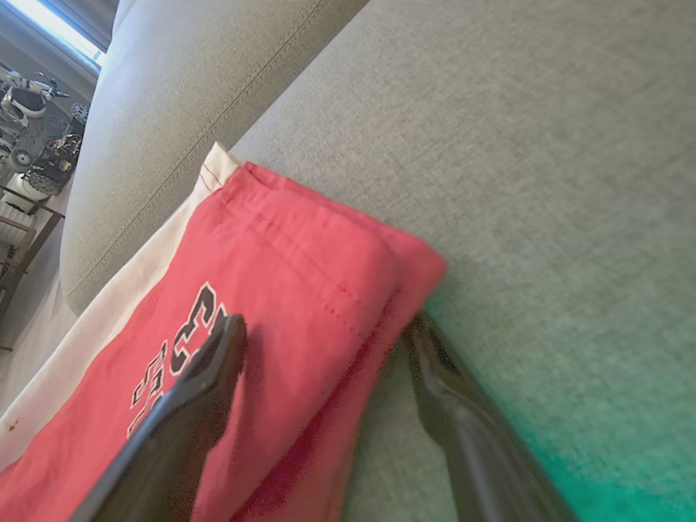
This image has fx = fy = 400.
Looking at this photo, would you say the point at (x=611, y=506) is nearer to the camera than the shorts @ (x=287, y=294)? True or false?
true

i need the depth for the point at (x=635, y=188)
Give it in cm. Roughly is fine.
9 cm

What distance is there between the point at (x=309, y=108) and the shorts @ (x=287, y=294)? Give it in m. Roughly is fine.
0.13 m

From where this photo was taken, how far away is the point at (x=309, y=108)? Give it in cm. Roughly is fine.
20 cm

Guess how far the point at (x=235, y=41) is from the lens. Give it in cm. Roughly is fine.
42 cm

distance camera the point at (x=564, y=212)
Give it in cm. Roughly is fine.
9 cm

